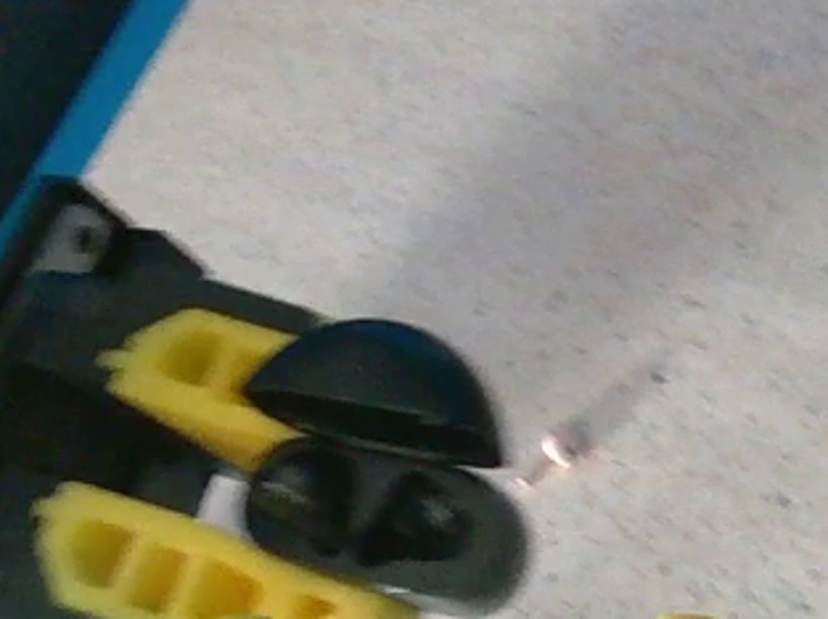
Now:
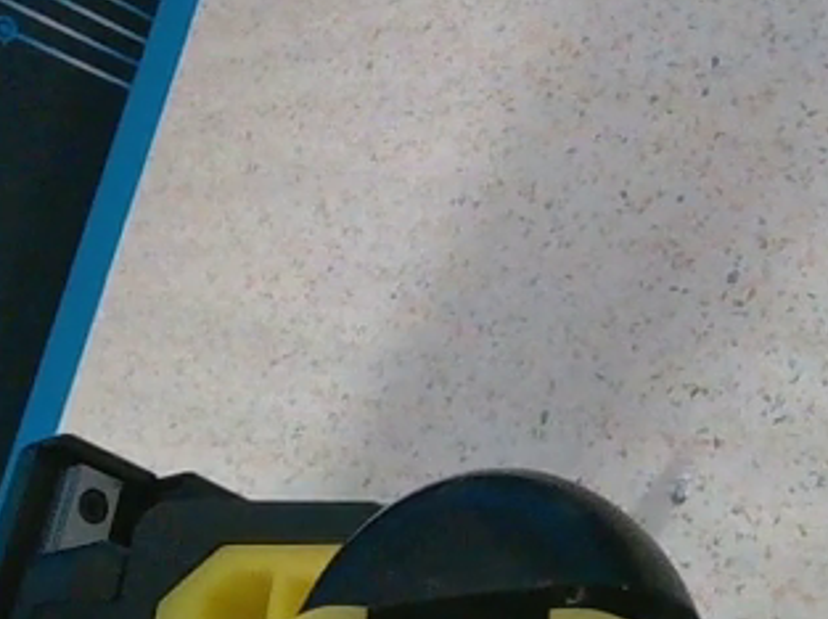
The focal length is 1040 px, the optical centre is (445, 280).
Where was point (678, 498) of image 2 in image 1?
[659, 378]
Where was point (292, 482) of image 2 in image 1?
[313, 302]
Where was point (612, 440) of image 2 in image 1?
[612, 324]
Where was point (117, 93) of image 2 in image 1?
out of view
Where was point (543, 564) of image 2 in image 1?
moved
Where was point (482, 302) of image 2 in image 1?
[522, 195]
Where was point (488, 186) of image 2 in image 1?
[545, 102]
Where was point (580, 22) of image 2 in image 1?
out of view
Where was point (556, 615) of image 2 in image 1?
on the gripper
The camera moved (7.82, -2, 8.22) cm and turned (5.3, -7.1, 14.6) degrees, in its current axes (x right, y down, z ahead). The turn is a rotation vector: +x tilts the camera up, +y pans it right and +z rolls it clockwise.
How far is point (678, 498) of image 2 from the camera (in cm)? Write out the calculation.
In image 1: (659, 378)
Lens distortion: small
Corrected for the turn = (659, 378) rotated by (-5.3, 7.1, -14.6) degrees = (831, 403)
Disparity in x = 831 - 678 = 153 px
Pixels from centre = 831 - 445 = 386 px
Depth = (focal length * move right - pixels from centre * move ahead) / disparity = (1040 * 7.82 - 386 * 8.22) / 153 = (8132.8 - 3172.92) / 153 = 4959.88 / 153 = 32.4 cm
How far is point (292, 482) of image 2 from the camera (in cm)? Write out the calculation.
In image 1: (313, 302)
Lens distortion: small
Corrected for the turn = (313, 302) rotated by (-5.3, 7.1, -14.6) degrees = (463, 414)
Disparity in x = 463 - 292 = 171 px
Pixels from centre = 463 - 445 = 18 px
Depth = (focal length * move right - pixels from centre * move ahead) / disparity = (1040 * 7.82 - 18 * 8.22) / 171 = (8132.8 - 147.96) / 171 = 7984.84 / 171 = 46.7 cm
